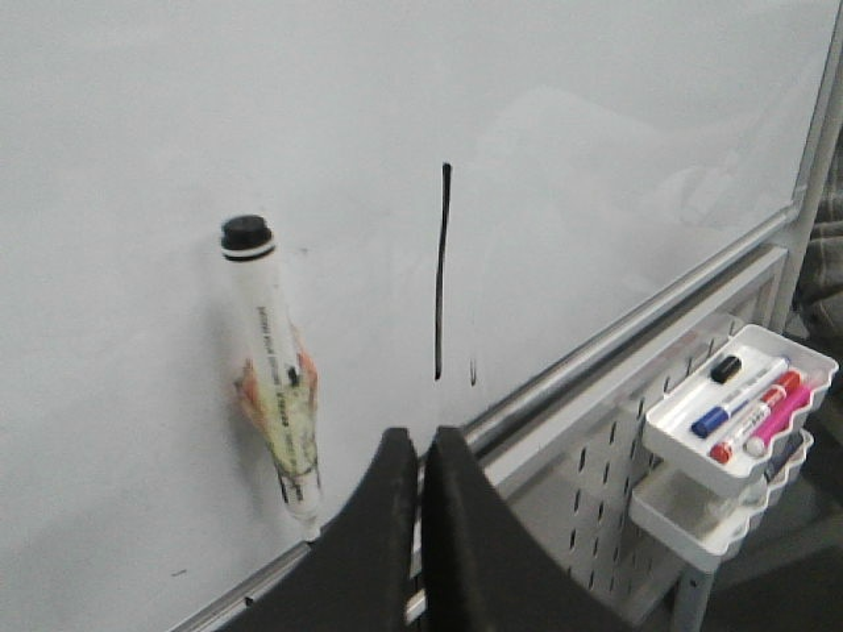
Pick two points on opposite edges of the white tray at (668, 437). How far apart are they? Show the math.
True size ~ 9.4 cm
Edges: (698, 369), (782, 440)
Size in pixels = sqrt((782 - 698)**2 + (440 - 369)**2) = 110 px
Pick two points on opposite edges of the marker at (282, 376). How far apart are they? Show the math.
True size ~ 1.4 cm
Edges: (257, 382), (301, 372)
Size in pixels = sqrt((301 - 257)**2 + (382 - 372)**2) = 45 px
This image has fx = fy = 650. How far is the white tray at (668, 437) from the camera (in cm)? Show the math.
Distance = focal length * true size / size in pixels = 650 * 9.4 / 110 = 55.5 cm
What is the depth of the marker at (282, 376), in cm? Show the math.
Distance = focal length * true size / size in pixels = 650 * 1.4 / 45 = 20.2 cm
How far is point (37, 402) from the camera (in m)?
0.184
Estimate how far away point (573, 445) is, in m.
0.466
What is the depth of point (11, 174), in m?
0.161
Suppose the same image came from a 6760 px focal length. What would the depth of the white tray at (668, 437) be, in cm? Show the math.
Distance = focal length * true size / size in pixels = 6760 * 9.4 / 110 = 577.7 cm
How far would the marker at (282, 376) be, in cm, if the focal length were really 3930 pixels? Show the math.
Distance = focal length * true size / size in pixels = 3930 * 1.4 / 45 = 122.3 cm
